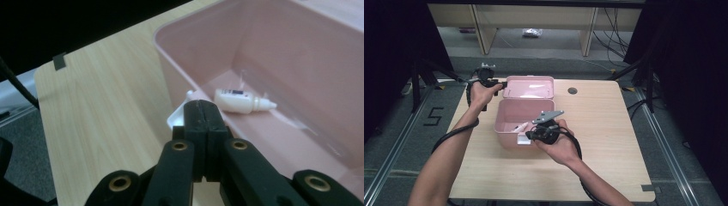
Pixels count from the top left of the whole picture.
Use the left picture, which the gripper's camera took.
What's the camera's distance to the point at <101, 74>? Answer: 348 mm
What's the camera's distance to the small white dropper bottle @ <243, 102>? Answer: 253 mm
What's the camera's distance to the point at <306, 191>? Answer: 52 mm
